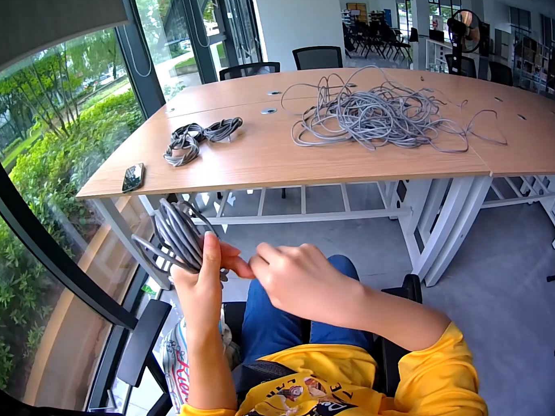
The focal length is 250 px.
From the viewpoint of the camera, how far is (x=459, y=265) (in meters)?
0.975

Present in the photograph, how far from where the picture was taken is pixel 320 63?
80.31 inches

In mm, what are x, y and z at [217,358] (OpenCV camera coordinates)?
(-67, 182, 253)

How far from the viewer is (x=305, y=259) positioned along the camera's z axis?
0.765 feet

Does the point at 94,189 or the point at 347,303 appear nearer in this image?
the point at 347,303

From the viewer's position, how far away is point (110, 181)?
716 mm

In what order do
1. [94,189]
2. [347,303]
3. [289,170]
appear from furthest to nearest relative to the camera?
[94,189] > [289,170] > [347,303]

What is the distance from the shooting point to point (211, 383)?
0.816 ft

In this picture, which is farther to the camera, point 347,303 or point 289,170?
point 289,170

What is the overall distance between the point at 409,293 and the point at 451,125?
0.668m

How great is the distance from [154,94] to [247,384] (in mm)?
1573

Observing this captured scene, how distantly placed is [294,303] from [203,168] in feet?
1.916

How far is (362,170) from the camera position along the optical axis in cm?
61.2

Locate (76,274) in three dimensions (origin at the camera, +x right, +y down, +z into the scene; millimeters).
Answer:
(-801, 284, 742)

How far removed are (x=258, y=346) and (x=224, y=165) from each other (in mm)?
500

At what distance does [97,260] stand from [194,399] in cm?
127.9

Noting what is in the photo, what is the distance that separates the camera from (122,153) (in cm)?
87.4

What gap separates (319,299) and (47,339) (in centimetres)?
139.3

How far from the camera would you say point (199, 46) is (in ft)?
6.758

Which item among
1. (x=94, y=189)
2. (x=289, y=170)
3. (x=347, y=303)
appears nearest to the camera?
(x=347, y=303)

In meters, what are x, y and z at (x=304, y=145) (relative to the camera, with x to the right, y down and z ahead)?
(0.080, -0.183, 0.723)

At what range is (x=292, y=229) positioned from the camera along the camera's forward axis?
1.488 meters
